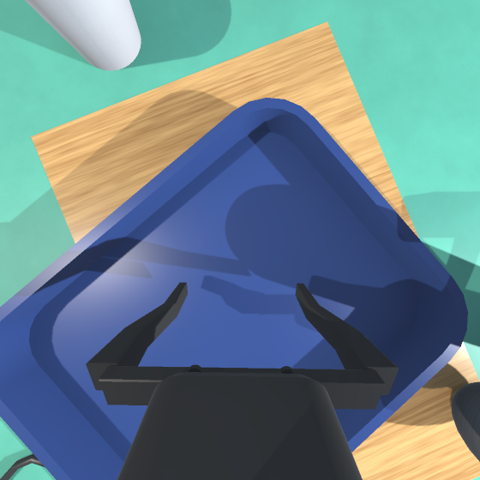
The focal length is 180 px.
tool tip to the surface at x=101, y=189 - 150 mm
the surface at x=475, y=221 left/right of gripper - right
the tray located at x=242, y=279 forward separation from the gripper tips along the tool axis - 19 mm
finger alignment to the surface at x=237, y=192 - 4 mm left; 70 mm up
